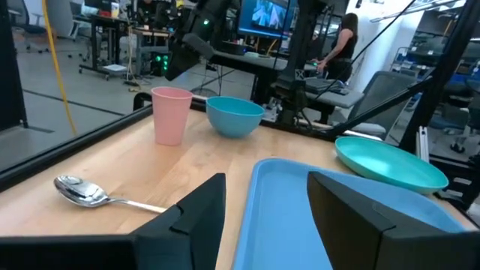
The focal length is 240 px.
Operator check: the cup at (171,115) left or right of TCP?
left
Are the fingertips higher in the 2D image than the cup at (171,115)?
no
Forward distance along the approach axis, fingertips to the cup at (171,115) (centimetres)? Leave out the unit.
37.3
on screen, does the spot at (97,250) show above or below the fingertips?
below
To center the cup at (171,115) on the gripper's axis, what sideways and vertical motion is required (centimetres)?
15.2 left, 6.8 down
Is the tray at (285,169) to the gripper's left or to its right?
right
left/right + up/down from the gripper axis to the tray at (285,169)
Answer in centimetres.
7.7 right, 17.5 down
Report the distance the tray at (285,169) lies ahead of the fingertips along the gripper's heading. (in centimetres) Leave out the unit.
34.9
